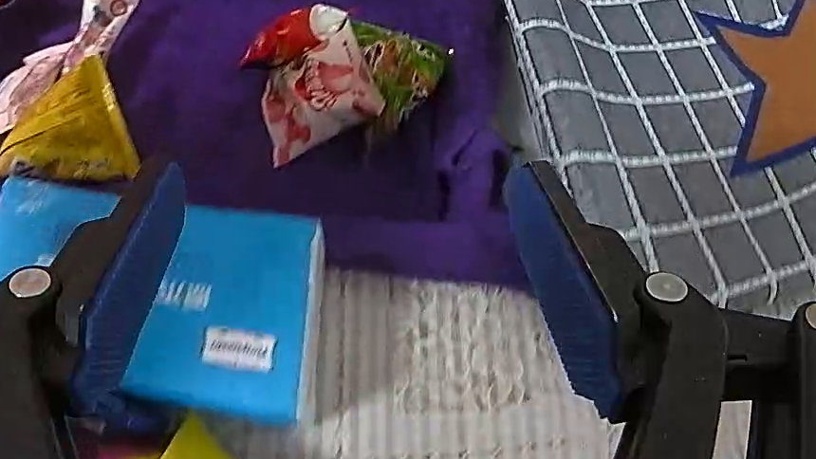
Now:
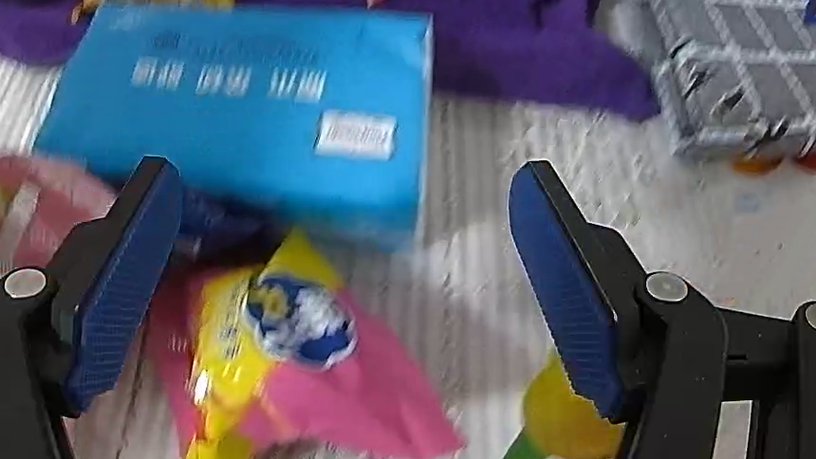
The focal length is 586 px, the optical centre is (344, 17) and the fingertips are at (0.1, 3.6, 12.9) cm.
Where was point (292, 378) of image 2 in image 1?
out of view
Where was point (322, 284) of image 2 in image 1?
out of view
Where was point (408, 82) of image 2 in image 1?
[291, 296]
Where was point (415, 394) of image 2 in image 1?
out of view
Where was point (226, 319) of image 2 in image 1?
out of view
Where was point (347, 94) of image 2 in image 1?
[232, 306]
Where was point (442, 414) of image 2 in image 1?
out of view
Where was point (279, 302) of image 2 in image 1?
out of view
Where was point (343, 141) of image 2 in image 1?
[226, 354]
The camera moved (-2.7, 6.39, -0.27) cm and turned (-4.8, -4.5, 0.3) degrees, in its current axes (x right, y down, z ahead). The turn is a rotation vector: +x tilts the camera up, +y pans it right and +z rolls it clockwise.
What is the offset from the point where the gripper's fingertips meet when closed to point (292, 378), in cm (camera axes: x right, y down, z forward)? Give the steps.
Same point in image 1: out of view, so can't triangulate
Estimated depth ≈ 13.8 cm
Right of the camera ≈ -1.4 cm
Down from the camera ≈ 9.9 cm
From the fingertips = (right, down, depth) − fingertips = (-1.4, 9.9, 13.8) − (0.1, 3.6, 12.9) = (-1.5, 6.3, 0.9) cm
Is that point where the fingertips would close? no
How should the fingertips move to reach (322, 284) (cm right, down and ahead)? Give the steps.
Same point in image 1: out of view, so can't triangulate
Estimated depth ≈ 17.6 cm
Right of the camera ≈ -0.7 cm
Down from the camera ≈ 8.7 cm
From the fingertips = (right, down, depth) − fingertips = (-0.7, 8.7, 17.6) − (0.1, 3.6, 12.9) = (-0.8, 5.1, 4.7) cm
Is that point where the fingertips would close? no
